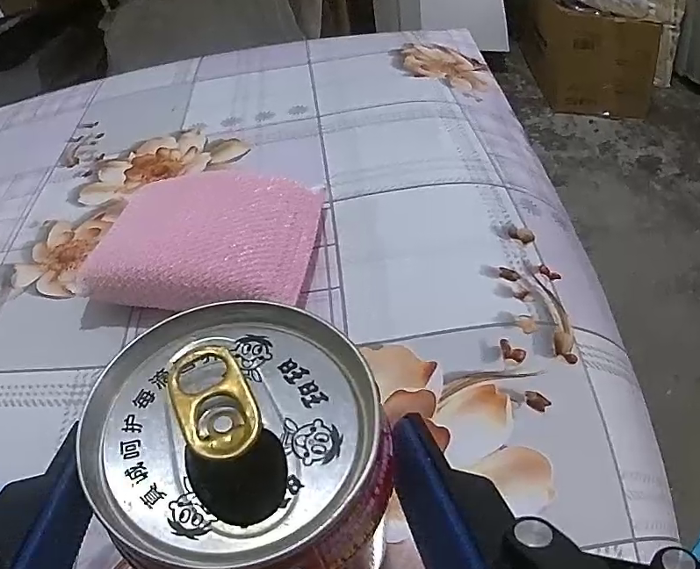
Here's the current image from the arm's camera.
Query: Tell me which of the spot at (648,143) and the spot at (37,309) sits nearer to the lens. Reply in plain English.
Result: The spot at (37,309), it seems.
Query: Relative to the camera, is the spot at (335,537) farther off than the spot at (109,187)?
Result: no
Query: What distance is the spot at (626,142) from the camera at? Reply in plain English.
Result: It's 1.155 meters away.
